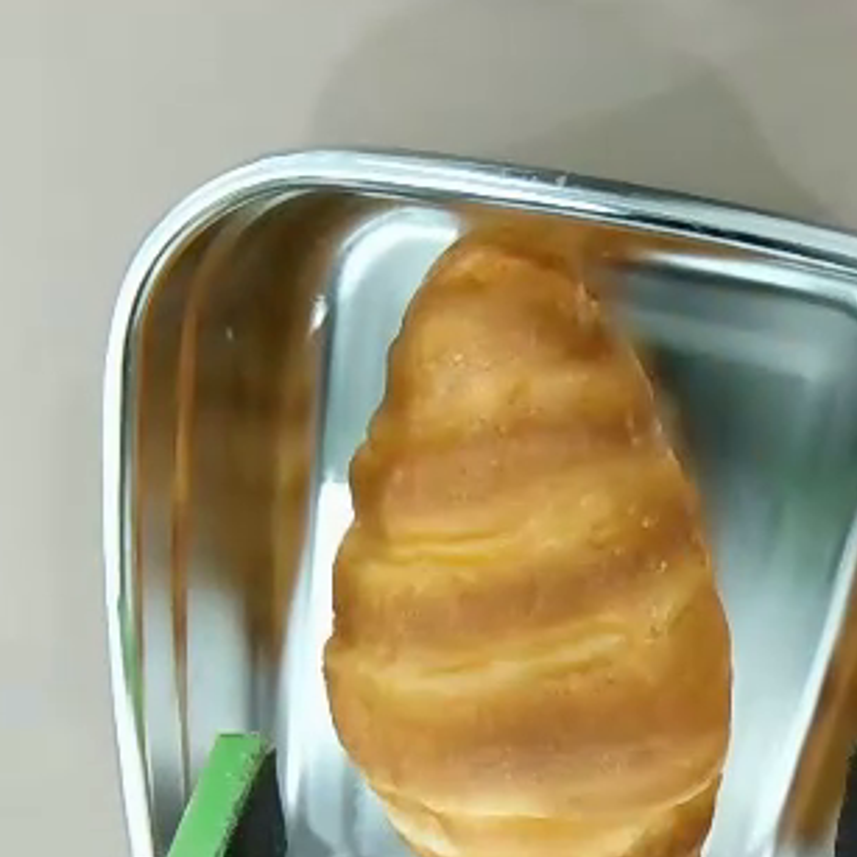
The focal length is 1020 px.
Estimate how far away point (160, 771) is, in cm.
14.9
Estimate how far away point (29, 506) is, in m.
0.194
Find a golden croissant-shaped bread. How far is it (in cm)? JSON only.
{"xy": [526, 665], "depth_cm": 14.5}
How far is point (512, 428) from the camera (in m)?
0.144
